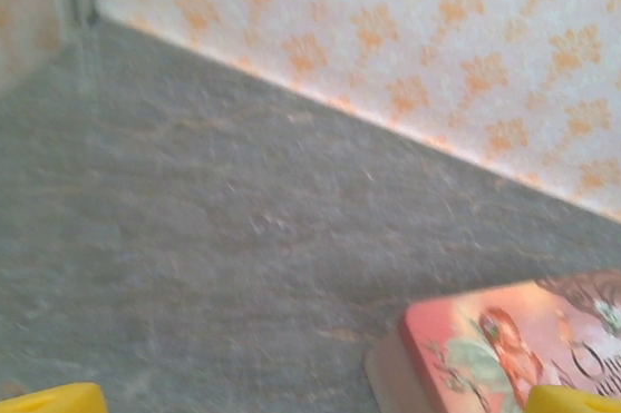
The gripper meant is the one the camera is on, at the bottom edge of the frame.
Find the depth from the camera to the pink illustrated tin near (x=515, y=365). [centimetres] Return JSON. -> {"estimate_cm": 29.7}
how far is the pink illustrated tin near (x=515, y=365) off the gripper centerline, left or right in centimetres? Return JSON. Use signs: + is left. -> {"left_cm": -13.7}
